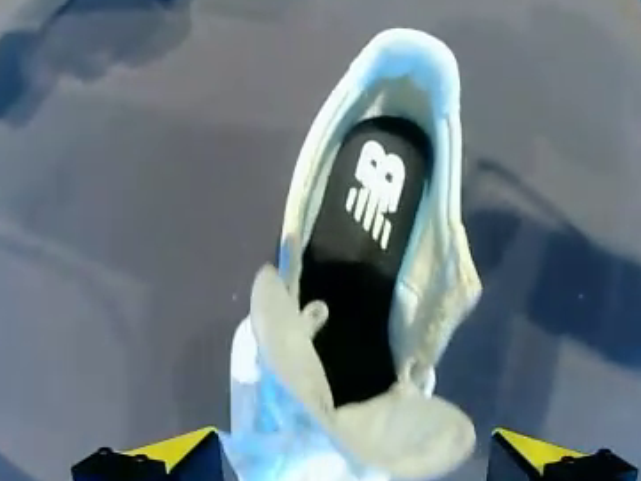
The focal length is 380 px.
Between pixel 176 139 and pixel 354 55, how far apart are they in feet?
0.485

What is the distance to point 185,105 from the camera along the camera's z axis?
261 millimetres

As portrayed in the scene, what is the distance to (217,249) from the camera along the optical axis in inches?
9.60

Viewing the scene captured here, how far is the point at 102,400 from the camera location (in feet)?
0.735

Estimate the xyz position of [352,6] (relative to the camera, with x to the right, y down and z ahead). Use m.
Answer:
(0.022, -0.207, 0.280)

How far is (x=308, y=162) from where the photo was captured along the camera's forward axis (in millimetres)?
169

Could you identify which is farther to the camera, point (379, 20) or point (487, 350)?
point (379, 20)

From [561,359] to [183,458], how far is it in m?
0.277

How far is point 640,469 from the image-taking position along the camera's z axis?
0.220 metres

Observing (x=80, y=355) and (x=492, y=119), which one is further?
(x=492, y=119)

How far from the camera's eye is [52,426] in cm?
21.8

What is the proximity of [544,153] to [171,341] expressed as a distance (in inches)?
12.53

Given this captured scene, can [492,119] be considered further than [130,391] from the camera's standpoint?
Yes

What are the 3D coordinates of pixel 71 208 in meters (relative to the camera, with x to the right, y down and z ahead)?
(-0.195, -0.033, 0.247)

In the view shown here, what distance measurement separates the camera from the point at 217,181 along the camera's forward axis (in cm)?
25.1

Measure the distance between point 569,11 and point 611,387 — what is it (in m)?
0.403

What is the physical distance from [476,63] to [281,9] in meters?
0.170

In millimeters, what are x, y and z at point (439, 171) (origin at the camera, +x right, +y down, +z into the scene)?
(54, -34, 167)

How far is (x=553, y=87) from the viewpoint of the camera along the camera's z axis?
0.903ft

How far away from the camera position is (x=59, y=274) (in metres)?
0.238

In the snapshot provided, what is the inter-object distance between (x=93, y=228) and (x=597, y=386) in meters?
0.425
